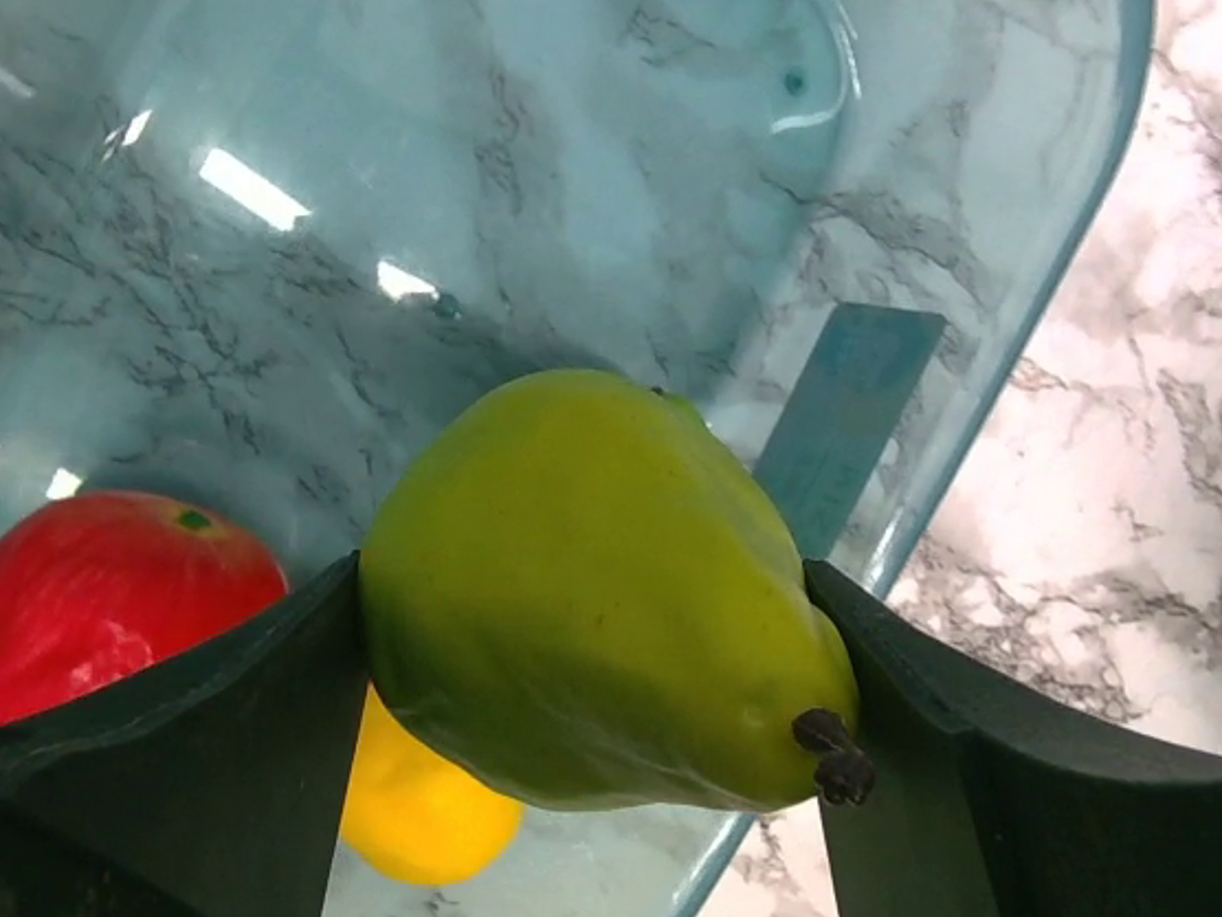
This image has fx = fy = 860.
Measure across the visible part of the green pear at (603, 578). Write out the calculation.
Physical size ≈ 6.4 cm
Edge pixels: (579, 369), (631, 806)
Apparent size = √((631 - 579)² + (806 - 369)²) = 440 px
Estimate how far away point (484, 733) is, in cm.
11.7
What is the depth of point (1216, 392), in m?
0.373
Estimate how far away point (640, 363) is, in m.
0.283
